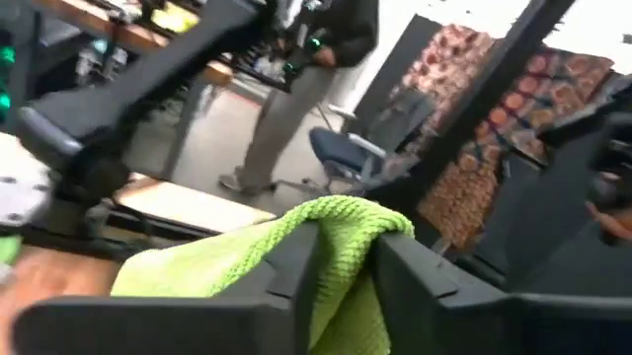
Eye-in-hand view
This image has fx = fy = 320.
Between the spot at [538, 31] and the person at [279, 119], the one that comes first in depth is the spot at [538, 31].
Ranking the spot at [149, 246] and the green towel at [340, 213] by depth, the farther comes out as the spot at [149, 246].
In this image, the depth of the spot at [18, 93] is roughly 127.7 centimetres.
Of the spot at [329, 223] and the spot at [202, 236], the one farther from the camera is the spot at [202, 236].
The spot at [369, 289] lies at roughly 9.8 centimetres from the camera.
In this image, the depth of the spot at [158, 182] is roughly 52.5 centimetres.
